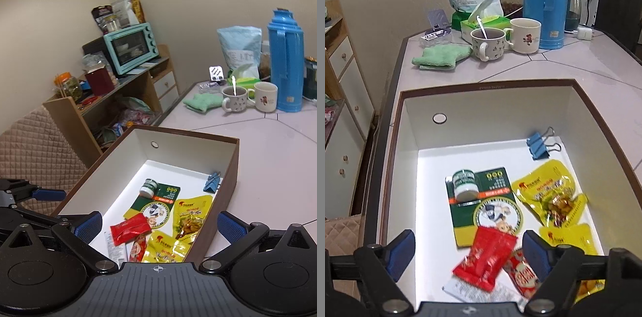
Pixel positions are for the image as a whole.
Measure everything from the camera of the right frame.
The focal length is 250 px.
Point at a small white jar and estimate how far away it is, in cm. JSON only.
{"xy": [464, 186], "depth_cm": 31.7}
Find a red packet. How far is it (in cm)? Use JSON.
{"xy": [487, 259], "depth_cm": 26.5}
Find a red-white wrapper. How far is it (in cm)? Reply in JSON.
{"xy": [524, 274], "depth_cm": 25.2}
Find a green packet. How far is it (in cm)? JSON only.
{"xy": [490, 215], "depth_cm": 31.9}
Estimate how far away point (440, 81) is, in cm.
52.8
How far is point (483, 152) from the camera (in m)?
0.387
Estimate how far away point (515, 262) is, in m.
0.264
